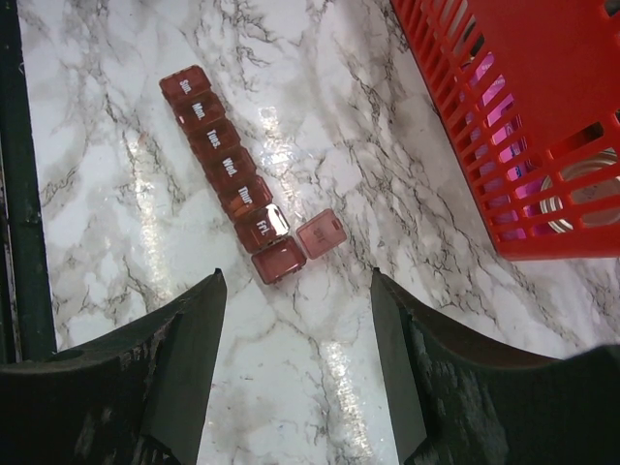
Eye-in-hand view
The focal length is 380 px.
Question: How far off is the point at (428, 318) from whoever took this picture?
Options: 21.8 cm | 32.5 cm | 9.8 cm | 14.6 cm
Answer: 9.8 cm

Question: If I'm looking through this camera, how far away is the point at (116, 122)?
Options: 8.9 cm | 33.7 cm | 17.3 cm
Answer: 33.7 cm

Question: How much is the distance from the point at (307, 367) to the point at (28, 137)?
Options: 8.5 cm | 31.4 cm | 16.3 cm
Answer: 31.4 cm

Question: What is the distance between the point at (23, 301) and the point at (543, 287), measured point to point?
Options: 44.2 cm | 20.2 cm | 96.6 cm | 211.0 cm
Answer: 44.2 cm

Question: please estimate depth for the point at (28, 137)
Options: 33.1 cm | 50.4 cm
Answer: 33.1 cm

